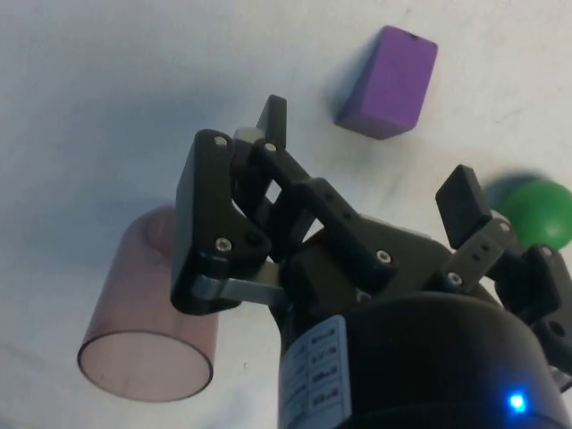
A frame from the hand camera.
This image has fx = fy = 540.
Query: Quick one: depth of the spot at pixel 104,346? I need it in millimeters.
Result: 267 mm
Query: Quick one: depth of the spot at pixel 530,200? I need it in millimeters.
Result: 297 mm
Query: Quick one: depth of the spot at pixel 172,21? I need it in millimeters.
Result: 258 mm
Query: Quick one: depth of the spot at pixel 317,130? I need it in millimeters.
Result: 297 mm
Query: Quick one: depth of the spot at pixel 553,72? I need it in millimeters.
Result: 273 mm
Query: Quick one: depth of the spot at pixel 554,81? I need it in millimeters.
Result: 276 mm
